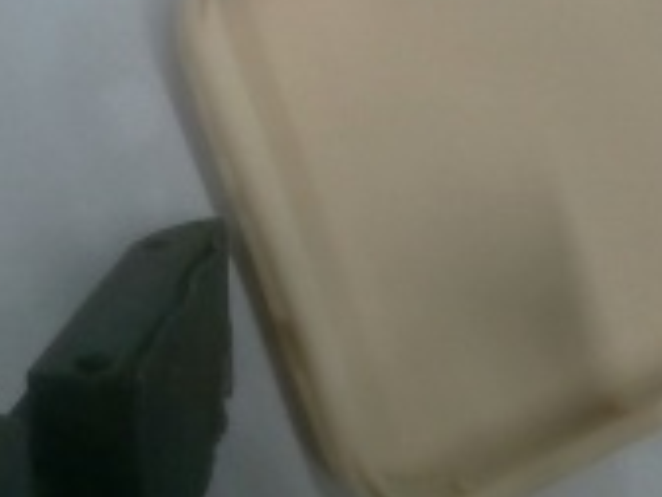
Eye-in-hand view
The photo places the beige phone case seen at (652, 120) at a depth of 123mm.
The distance of the spot at (143, 392) from the beige phone case seen at (652, 120) is about 89mm.
The front-to-back separation from the spot at (80, 451) back to the spot at (585, 459) is 55mm.
Between the spot at (143, 392) and the spot at (561, 222), the one that comes first in depth is the spot at (143, 392).
When the spot at (545, 167) and the spot at (159, 384) are compared by camera distance, the farther is the spot at (545, 167).
The distance between the camera and the spot at (41, 159) comes out to 106mm.
The Euclidean distance from the spot at (41, 159) to the spot at (159, 384) measures 47mm.
